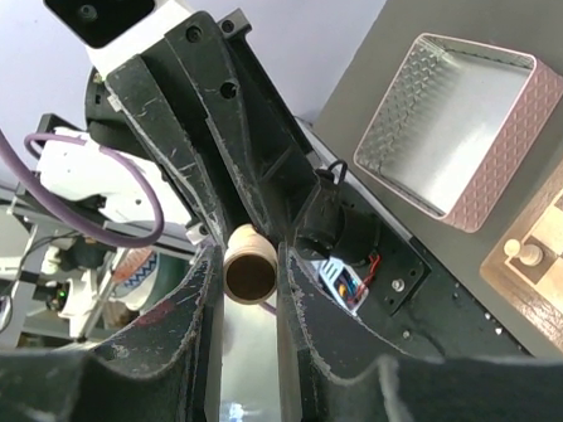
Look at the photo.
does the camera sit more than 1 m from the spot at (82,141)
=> No
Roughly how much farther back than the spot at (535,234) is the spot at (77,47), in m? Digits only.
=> 0.249
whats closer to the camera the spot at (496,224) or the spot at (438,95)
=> spot at (496,224)
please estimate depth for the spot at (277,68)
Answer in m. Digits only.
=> 0.776
